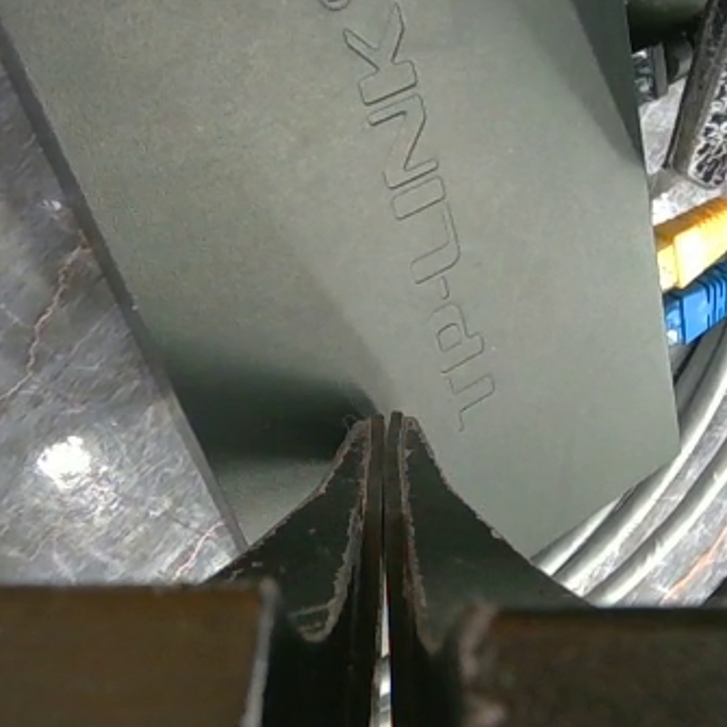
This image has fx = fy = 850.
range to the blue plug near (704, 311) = 20 cm
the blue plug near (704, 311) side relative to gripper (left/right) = Right
